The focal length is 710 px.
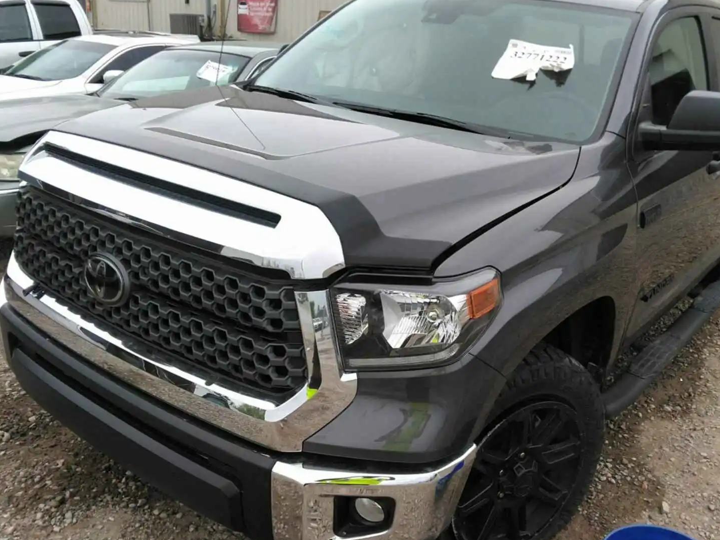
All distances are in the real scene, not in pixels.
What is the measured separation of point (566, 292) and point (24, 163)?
1807 mm

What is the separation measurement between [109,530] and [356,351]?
1.35 meters

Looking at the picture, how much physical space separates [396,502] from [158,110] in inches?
61.5

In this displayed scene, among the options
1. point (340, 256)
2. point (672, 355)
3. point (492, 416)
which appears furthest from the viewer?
point (672, 355)

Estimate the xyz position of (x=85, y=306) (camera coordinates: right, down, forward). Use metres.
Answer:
(-0.83, 0.11, 2.20)

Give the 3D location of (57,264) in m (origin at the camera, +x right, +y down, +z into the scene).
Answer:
(-0.94, -0.02, 2.28)

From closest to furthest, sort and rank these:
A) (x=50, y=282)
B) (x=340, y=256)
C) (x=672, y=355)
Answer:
(x=340, y=256), (x=50, y=282), (x=672, y=355)

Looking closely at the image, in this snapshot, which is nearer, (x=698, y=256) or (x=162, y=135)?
(x=162, y=135)

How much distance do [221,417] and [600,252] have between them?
1269 millimetres

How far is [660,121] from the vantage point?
9.30 ft

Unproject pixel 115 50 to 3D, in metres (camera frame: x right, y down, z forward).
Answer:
(-2.45, -2.21, 7.32)

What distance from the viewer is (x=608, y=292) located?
2342mm

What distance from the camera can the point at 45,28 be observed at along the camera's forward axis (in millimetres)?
10014

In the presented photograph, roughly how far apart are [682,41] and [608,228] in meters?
1.35

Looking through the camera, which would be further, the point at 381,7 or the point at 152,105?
the point at 381,7

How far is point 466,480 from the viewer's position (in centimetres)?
191

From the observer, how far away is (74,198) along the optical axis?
2.09m

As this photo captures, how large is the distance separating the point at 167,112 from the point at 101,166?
1.51ft

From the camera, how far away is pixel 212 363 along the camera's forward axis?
6.14 feet

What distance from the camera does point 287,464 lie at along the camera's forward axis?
1743 mm

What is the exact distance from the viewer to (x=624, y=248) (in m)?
2.38

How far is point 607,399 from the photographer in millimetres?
2666

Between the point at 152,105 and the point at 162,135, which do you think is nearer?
the point at 162,135
